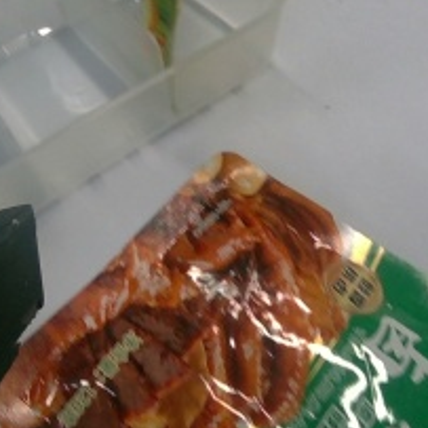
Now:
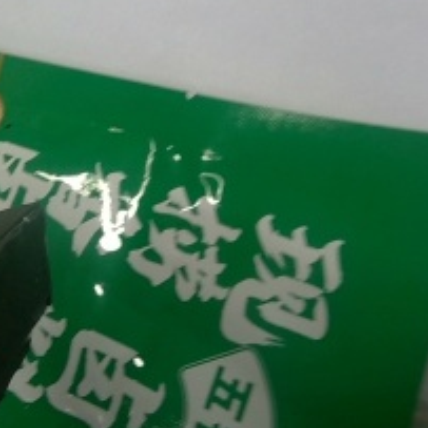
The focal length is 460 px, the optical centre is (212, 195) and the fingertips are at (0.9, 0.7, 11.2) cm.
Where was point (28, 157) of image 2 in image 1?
[413, 338]
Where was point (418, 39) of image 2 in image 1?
out of view
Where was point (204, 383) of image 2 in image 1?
out of view
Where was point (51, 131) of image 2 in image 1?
[426, 324]
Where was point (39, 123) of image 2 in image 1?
[412, 313]
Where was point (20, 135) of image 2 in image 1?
[402, 318]
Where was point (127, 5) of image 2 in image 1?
out of view
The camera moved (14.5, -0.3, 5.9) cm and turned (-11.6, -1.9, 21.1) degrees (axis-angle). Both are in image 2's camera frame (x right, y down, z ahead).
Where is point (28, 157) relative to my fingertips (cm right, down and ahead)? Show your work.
Same point in image 1: (413, 338)
Lens distortion: small
Without the rotation = (413, 338) rotated by (11.6, 1.9, -21.1) degrees = (447, 161)
Shift in x = 447 - 28 = 419 px
Pixels from centre = 447 - 212 = 235 px
Depth = (focal length * move right - pixels from centre * move ahead) / shift = (460 * 14.5 - 235 * 5.9) / 419 = (6670 - 1386.5) / 419 = 5283.5 / 419 = 12.6 cm
Right of the camera = (x - centre x) * depth / focal length = (28 - 212) * 12.6 / 460 = -5.0 cm
Down from the camera = (y - centre y) * depth / focal length = (157 - 195) * 12.6 / 460 = -1.0 cm
Offset = (right, down, depth) - fingertips = (-5.0, -1.0, 12.6) - (0.9, 0.7, 11.2) = (-5.9, -1.7, 1.4) cm
Is that point where the fingertips would close? no
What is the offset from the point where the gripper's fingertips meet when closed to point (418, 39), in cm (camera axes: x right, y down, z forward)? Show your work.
Same point in image 1: out of view, so can't triangulate
Depth by eye ≈ 12.1 cm
Right of the camera = (x - centre x) * depth / focal length = (418 - 212) * 12.1 / 460 = 5.4 cm
Down from the camera = (y - centre y) * depth / focal length = (39 - 195) * 12.1 / 460 = -4.1 cm
Offset = (right, down, depth) - fingertips = (5.4, -4.1, 12.1) - (0.9, 0.7, 11.2) = (4.5, -4.8, 0.9) cm
Is that point where the fingertips would close? no
